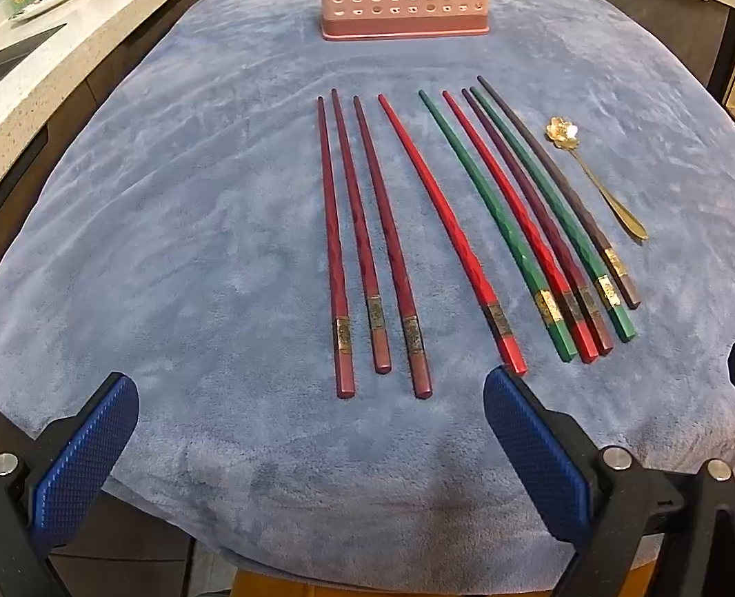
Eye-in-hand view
### I want to know how far point (98, 210) is from the camera. In m, please. Just the number.
0.254

### Compared with the plush cloth at pixel (181, 241), is point (347, 445) closer to the camera?
Yes

### Need depth of point (164, 363) from the camera. In m, please. Just the number.
0.198

